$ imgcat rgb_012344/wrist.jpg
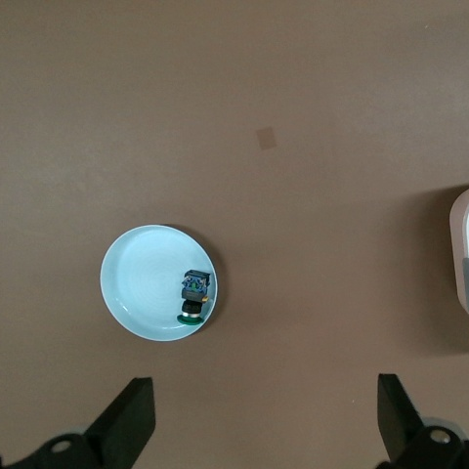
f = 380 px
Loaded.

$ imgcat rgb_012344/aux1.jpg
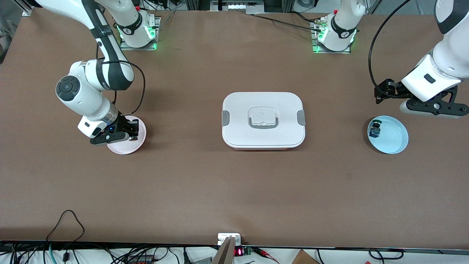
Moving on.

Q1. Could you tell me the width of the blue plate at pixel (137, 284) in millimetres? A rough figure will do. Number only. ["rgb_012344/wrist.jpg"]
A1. 186

